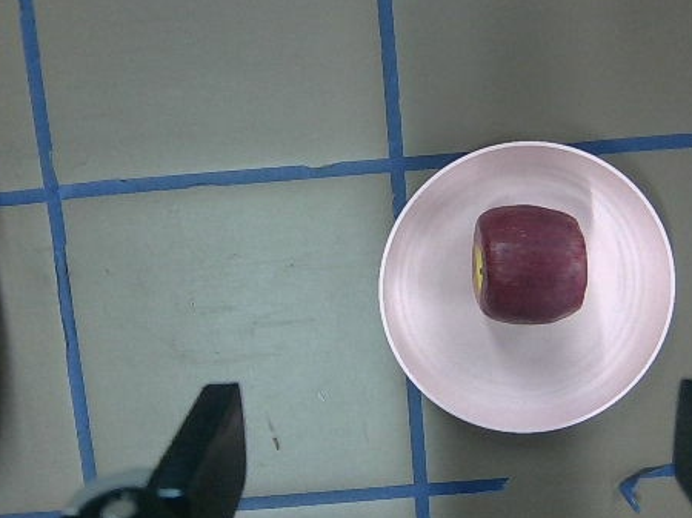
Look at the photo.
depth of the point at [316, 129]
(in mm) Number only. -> 489
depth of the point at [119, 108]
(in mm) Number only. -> 496
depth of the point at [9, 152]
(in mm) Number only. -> 507
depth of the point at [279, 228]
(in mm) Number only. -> 503
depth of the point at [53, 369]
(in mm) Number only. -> 532
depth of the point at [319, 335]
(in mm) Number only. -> 514
